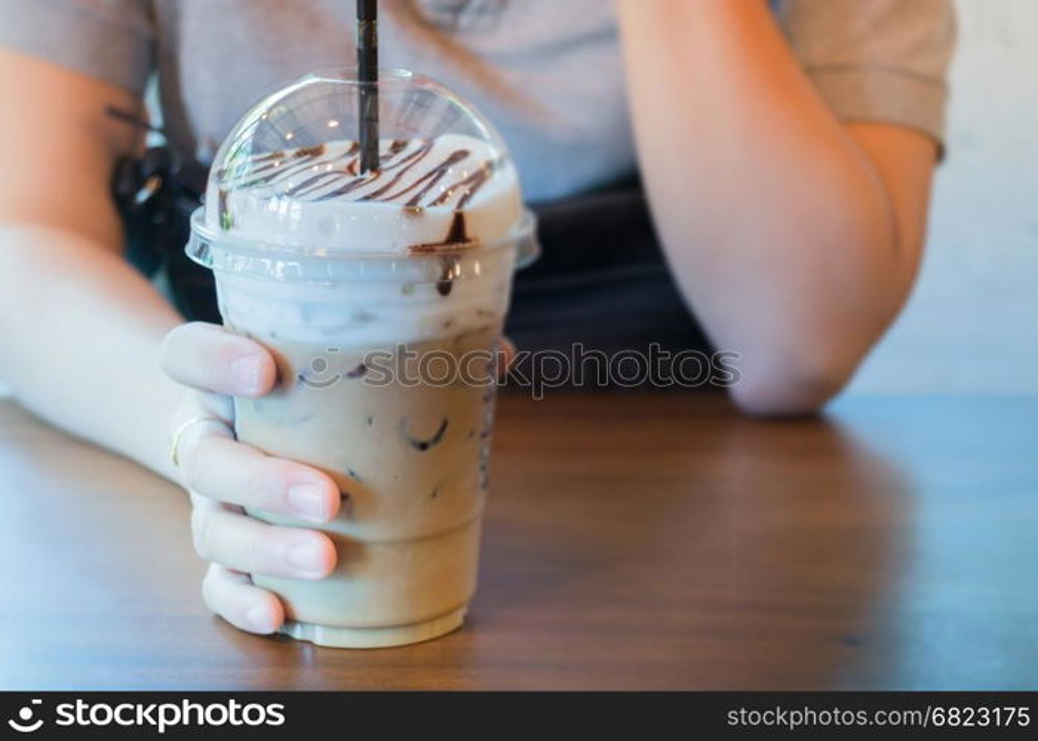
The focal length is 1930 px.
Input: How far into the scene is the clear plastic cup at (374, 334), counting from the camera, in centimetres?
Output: Approx. 54.4 centimetres
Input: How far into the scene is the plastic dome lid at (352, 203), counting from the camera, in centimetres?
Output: Approx. 53.6 centimetres
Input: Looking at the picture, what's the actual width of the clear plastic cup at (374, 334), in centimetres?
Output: Approx. 8.0 centimetres
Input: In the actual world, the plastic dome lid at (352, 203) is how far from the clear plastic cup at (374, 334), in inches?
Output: Approx. 1.5 inches
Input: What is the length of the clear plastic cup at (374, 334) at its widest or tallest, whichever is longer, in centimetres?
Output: Approx. 16.5 centimetres
